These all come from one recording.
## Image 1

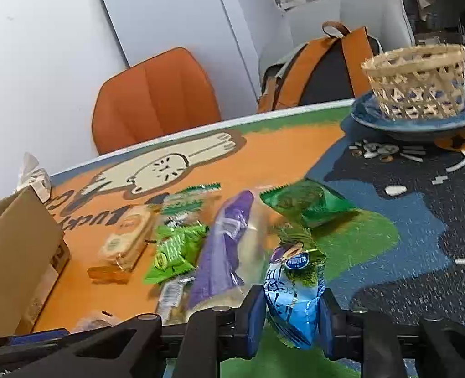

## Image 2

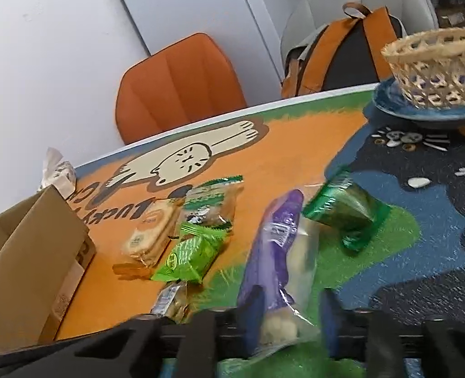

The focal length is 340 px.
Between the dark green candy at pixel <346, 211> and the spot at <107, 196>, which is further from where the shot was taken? The spot at <107, 196>
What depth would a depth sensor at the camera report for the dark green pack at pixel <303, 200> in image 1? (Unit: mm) About 236 mm
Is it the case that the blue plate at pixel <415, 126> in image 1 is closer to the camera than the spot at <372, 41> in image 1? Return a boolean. True
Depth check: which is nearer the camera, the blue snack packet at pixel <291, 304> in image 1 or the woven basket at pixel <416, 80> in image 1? The blue snack packet
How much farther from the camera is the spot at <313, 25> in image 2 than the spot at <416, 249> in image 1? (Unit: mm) 665 mm
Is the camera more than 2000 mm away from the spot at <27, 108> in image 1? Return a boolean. False
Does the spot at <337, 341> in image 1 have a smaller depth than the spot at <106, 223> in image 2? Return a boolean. True
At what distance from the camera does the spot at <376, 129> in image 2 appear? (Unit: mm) About 340 mm
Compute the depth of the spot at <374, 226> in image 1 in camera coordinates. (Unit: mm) About 233 mm
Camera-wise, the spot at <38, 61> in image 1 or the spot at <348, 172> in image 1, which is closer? The spot at <348, 172> in image 1
